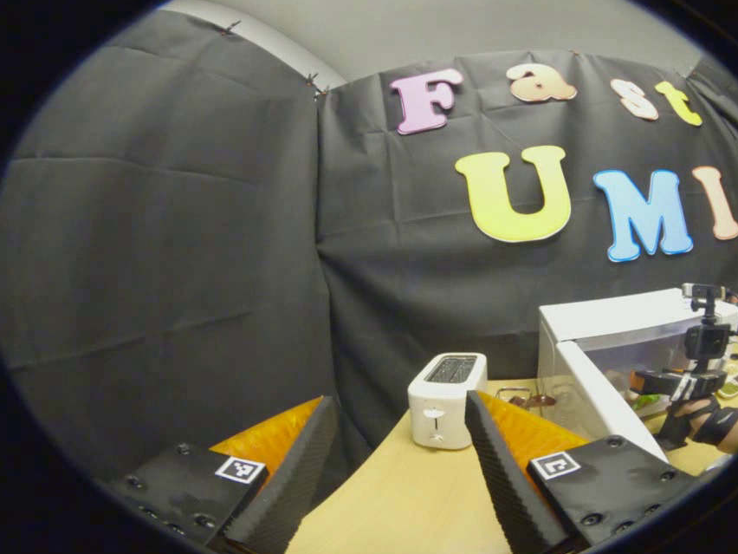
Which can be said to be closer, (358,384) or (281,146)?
(281,146)

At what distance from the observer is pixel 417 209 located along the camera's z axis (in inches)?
32.35

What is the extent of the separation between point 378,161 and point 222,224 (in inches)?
22.55

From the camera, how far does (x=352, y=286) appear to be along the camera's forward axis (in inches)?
36.03

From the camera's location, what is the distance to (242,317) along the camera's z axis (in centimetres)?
66.2

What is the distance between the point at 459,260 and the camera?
76.7 centimetres

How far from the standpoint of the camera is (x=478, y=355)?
0.579 m

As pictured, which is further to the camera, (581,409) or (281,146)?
(281,146)

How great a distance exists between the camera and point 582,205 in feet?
1.990

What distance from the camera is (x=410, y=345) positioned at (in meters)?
0.848

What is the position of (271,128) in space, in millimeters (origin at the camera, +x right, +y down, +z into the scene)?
(-354, -578, 795)

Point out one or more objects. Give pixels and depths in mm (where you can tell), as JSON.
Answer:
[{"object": "wooden table", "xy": [404, 510]}, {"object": "white toaster", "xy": [442, 388], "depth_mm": 446}, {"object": "microwave", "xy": [620, 324], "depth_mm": 323}]

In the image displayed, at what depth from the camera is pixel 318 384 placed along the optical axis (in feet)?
2.696

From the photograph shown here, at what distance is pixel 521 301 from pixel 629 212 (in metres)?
0.485

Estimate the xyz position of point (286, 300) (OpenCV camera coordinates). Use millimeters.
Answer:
(-244, 78, 788)

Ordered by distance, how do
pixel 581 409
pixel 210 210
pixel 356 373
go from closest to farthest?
pixel 581 409
pixel 210 210
pixel 356 373

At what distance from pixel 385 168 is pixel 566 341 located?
0.803 metres

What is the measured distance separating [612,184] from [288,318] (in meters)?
1.097
